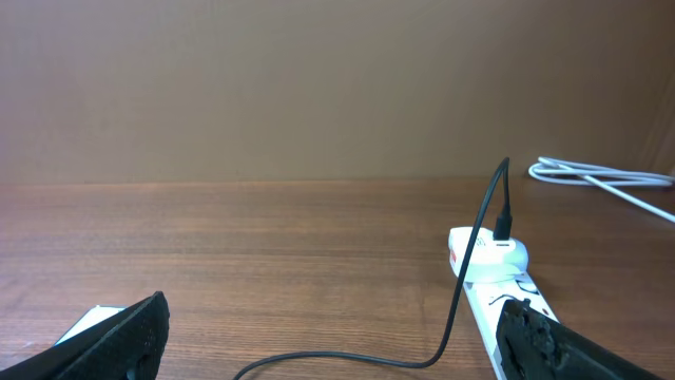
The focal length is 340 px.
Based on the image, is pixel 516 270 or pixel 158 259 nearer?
pixel 516 270

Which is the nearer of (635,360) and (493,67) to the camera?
(635,360)

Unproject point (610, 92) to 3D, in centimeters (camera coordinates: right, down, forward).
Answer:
(44.8, -15.7, 55.0)

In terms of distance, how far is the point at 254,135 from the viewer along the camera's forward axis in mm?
614

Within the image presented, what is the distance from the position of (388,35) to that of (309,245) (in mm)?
342

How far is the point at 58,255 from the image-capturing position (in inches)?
17.85

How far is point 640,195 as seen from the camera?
0.53m

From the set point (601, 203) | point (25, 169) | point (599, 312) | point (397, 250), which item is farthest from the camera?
point (25, 169)

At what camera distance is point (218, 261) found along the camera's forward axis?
43.0 centimetres

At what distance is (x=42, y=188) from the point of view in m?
0.67

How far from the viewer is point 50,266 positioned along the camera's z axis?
0.43 meters

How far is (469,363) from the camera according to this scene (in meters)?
0.29

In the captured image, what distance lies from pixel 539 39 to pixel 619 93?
0.550 feet

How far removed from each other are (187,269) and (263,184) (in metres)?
0.25

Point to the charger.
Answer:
[487,259]

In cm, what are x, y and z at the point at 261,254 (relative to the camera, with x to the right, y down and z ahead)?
(-9.3, 8.4, 43.8)

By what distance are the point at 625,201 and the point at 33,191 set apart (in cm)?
104.0

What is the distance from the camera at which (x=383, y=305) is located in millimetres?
349
